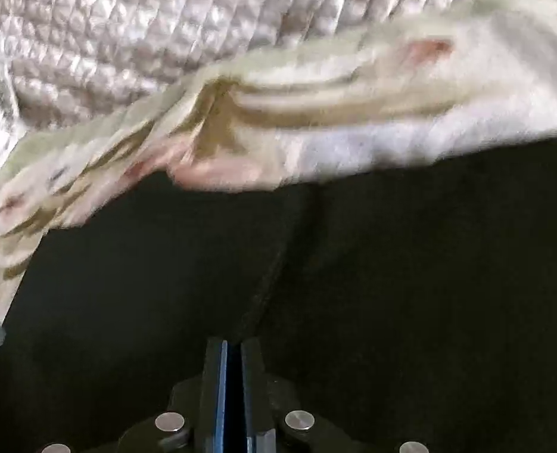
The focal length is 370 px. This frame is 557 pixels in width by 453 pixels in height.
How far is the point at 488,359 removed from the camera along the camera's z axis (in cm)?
9.6

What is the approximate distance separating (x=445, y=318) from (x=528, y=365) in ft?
0.111

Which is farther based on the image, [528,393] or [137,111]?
[137,111]

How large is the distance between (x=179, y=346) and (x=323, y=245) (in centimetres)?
7.4

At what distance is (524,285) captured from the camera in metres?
0.106

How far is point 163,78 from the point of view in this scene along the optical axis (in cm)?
46.1

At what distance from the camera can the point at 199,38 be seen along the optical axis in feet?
1.391

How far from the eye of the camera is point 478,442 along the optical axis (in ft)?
0.265

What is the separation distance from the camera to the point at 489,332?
0.102m

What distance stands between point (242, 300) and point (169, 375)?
44mm

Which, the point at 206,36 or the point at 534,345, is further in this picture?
the point at 206,36

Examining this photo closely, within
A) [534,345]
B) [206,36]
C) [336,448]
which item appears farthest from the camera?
[206,36]

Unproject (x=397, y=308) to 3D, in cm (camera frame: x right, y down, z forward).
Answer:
(4.3, 2.8, 12.2)

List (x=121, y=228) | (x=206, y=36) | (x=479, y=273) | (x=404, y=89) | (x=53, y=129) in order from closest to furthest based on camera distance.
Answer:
(x=479, y=273), (x=121, y=228), (x=404, y=89), (x=206, y=36), (x=53, y=129)

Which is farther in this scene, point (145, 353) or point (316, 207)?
point (316, 207)

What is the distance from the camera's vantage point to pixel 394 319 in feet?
0.393

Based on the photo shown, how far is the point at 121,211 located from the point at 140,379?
124 mm

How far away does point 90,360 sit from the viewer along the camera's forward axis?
0.151 metres

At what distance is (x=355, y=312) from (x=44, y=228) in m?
0.326

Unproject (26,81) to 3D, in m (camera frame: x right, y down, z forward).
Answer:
(-0.399, -0.249, 0.461)

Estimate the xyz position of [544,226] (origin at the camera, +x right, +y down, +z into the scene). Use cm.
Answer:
(10.5, -0.3, 11.6)

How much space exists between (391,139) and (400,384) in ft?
0.494

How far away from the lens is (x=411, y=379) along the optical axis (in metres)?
0.103
